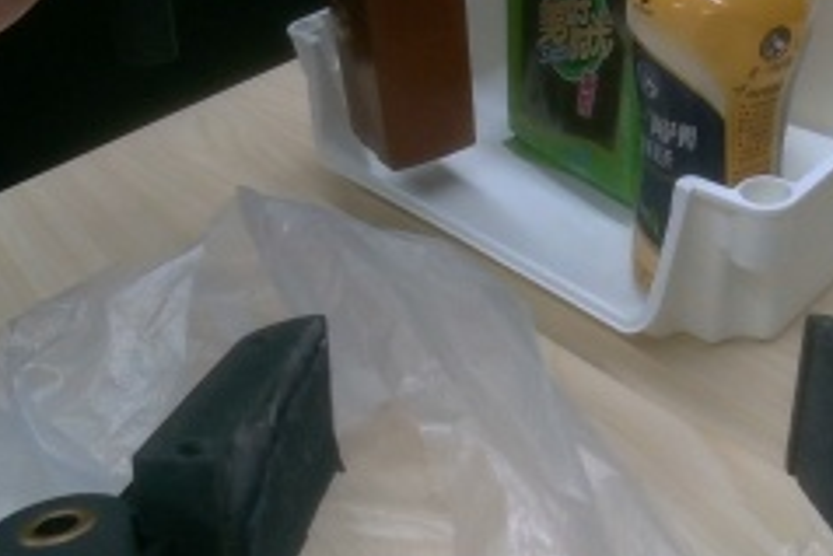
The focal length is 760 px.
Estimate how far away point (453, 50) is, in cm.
35.5
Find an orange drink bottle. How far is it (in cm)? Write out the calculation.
Position in the image: (715, 54)
Opposite edges: (638, 87), (789, 87)
Apparent size = 789 − 638 = 151 px
Physical size ≈ 4.8 cm
Depth = focal length × physical size / apparent size = 760 × 4.8 / 151 = 24.2 cm
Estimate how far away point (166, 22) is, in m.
0.304
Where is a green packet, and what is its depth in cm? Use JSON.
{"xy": [568, 36], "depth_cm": 35.9}
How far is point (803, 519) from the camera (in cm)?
24.1
